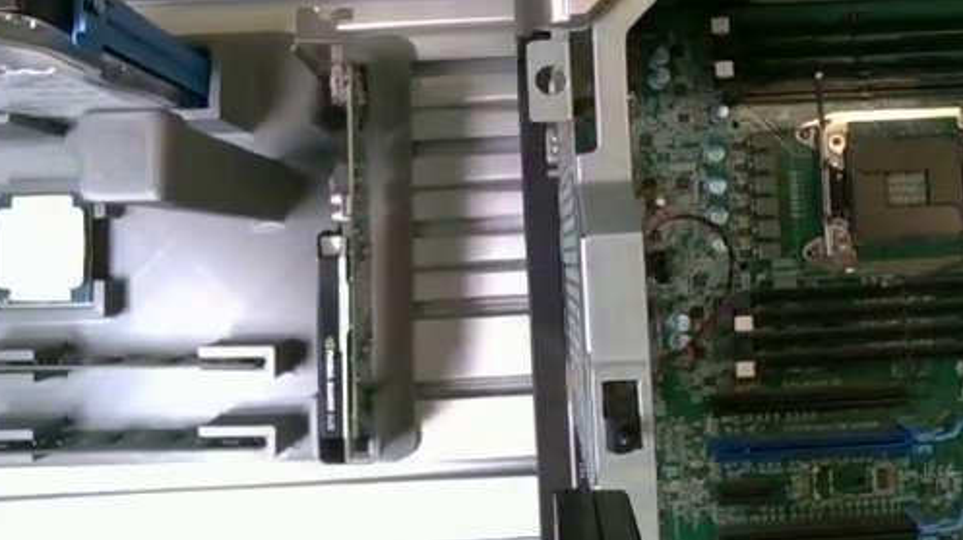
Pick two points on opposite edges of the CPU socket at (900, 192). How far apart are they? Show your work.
Physical span ≈ 7.5 cm
Edges: (896, 111), (905, 267)
Span in pixels = √((905 - 896)² + (267 - 111)²) = 156 px
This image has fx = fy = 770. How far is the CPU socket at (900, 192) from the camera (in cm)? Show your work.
Distance from the camera = focal length · physical span / span in pixels = 770 · 7.5 / 156 = 37.0 cm
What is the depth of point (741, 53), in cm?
35.9
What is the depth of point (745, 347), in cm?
34.3
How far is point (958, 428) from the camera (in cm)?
34.1
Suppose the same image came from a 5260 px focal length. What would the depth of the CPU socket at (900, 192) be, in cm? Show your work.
Distance from the camera = focal length · physical span / span in pixels = 5260 · 7.5 / 156 = 252.9 cm
